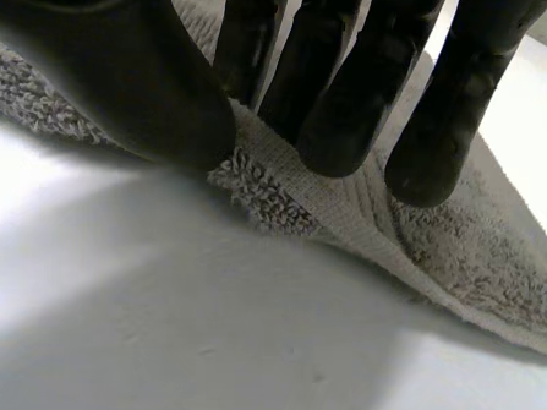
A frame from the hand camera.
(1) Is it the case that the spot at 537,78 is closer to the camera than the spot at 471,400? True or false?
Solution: false
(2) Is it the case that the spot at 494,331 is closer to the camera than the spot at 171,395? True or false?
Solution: false
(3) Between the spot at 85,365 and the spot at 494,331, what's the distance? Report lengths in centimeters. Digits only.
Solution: 15.5
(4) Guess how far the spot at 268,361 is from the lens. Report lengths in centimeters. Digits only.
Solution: 16.2
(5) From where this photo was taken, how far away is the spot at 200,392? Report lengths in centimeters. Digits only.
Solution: 14.9
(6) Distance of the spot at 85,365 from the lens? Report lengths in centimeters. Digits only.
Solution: 14.5
